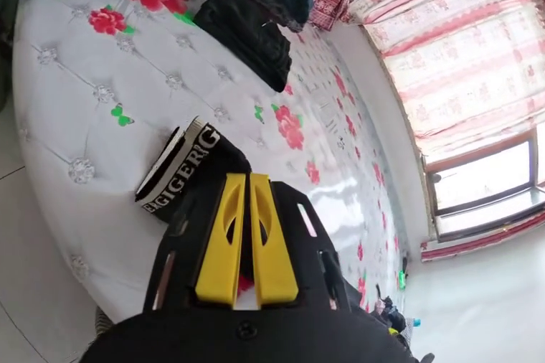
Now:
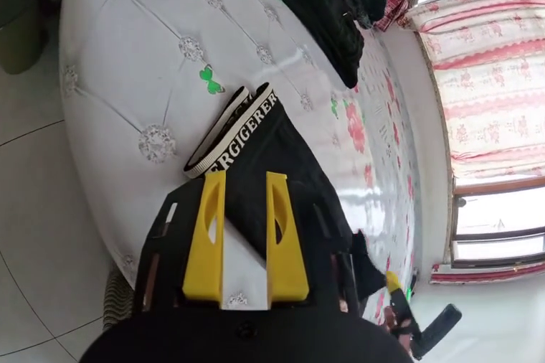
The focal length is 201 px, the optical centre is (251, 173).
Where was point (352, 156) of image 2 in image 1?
[287, 155]
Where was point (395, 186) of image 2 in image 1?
[356, 177]
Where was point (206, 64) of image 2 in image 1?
[117, 103]
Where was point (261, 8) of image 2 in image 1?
[173, 40]
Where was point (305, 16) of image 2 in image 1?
[222, 35]
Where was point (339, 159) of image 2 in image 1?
[269, 160]
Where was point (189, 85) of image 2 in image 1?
[103, 123]
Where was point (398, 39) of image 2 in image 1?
[344, 35]
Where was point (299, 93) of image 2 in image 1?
[212, 108]
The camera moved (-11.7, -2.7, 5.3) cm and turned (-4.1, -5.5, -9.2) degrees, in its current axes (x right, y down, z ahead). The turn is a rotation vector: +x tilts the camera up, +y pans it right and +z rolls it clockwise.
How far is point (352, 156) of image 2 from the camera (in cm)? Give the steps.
Match in image 1: (287, 155)
Lens distortion: too large to triangulate
Estimated depth ≈ 55.3 cm
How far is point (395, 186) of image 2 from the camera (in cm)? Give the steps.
Match in image 1: (356, 177)
Lens distortion: too large to triangulate
Estimated depth ≈ 100.3 cm
